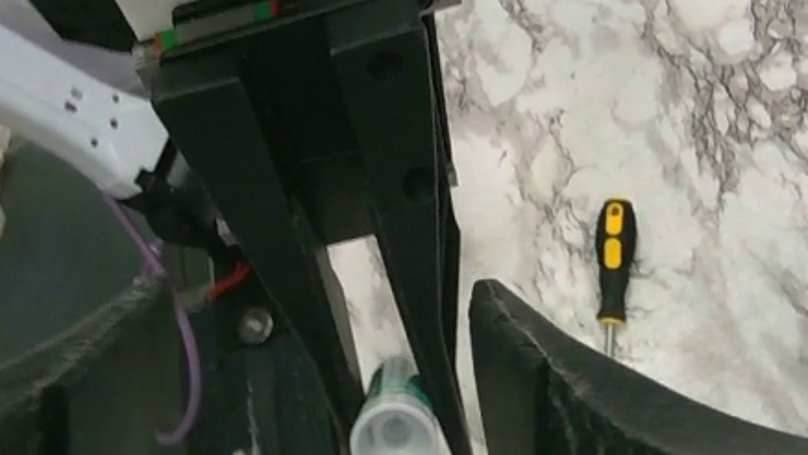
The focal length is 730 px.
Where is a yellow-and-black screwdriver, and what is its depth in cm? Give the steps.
Pixel: (616, 235)
Opposite edges: (616, 198), (616, 332)
Span in pixels = 332 - 198 = 134 px
Real span ≈ 8.6 cm
Distance = focal length · real span / span in pixels = 730 · 8.6 / 134 = 46.9 cm
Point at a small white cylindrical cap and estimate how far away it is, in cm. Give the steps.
Pixel: (394, 430)
Opposite edges: (350, 442), (431, 410)
Span in pixels = √((431 - 350)² + (442 - 410)²) = 87 px
Real span ≈ 2.0 cm
Distance = focal length · real span / span in pixels = 730 · 2.0 / 87 = 16.8 cm
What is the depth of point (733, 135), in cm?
48.7
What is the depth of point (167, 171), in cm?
50.3
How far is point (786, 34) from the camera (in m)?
0.50
